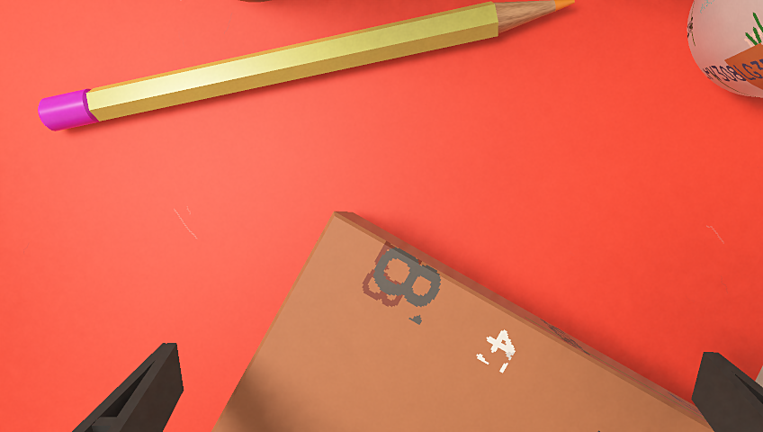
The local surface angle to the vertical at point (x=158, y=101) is 30 degrees.
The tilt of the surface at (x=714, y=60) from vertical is 12 degrees.
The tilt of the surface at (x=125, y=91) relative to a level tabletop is 0 degrees.
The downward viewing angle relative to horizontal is 85 degrees.
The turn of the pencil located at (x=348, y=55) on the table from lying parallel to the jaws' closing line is 12 degrees.
